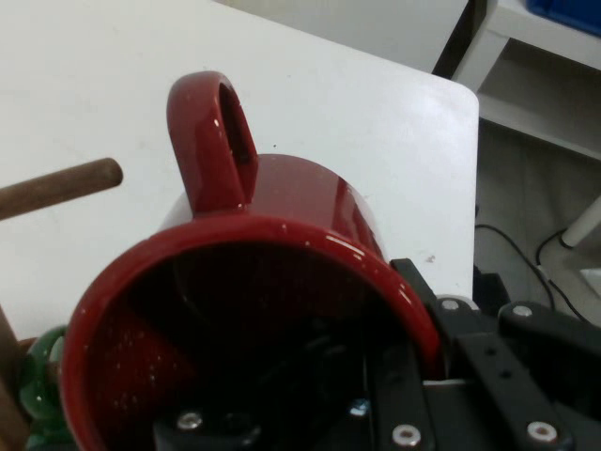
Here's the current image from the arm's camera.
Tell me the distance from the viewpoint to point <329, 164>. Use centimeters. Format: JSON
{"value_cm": 59}
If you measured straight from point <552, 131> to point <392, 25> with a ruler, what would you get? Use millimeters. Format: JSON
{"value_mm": 444}
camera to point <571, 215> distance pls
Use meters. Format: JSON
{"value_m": 1.40}
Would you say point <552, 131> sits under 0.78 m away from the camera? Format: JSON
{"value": false}
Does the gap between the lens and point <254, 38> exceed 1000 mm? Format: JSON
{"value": false}
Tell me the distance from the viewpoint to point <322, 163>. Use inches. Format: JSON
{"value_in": 23}
